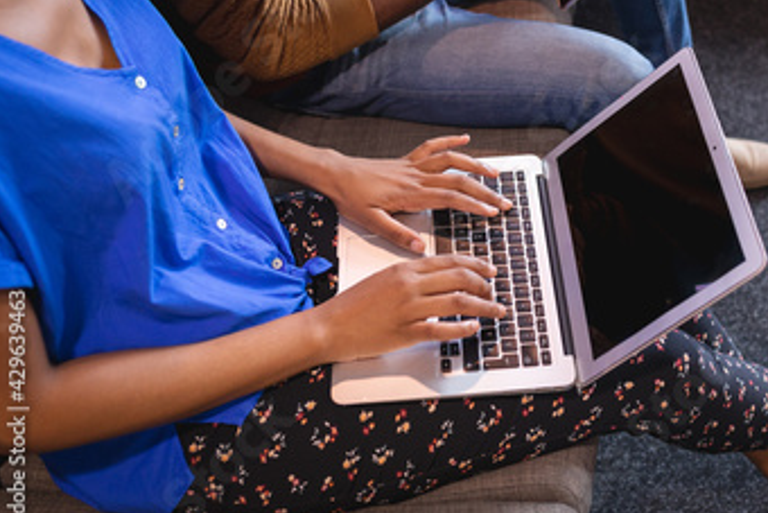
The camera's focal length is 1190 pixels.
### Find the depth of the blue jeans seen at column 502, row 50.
About 156.1 cm

